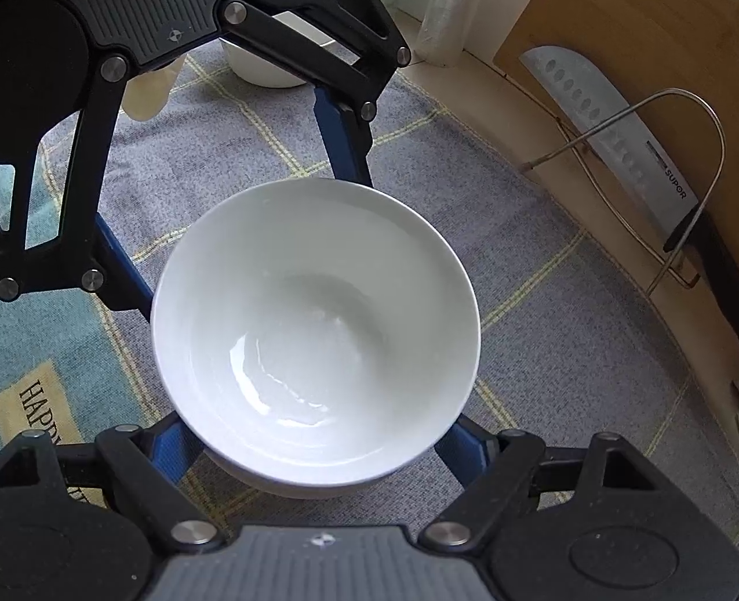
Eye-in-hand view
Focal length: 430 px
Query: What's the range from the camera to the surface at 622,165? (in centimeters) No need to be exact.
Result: 27 centimeters
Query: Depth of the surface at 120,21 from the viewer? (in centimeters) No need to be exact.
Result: 8 centimeters
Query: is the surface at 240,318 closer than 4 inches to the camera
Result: No
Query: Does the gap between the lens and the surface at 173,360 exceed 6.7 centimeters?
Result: Yes
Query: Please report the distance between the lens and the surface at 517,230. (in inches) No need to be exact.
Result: 12 inches
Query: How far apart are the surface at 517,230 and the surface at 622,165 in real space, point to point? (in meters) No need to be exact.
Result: 0.10 meters
